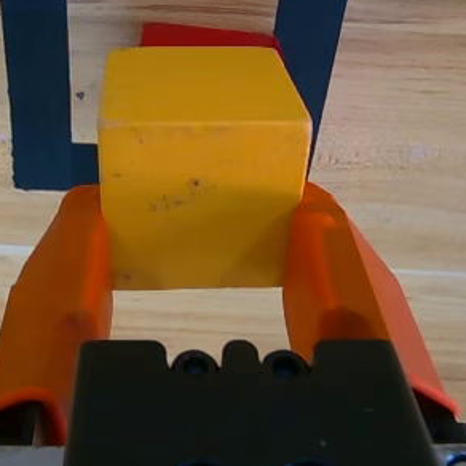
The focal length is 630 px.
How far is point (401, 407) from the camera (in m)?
0.073
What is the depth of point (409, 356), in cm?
9.4
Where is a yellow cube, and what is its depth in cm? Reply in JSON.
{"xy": [203, 125], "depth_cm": 11.7}
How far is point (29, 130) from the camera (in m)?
0.208
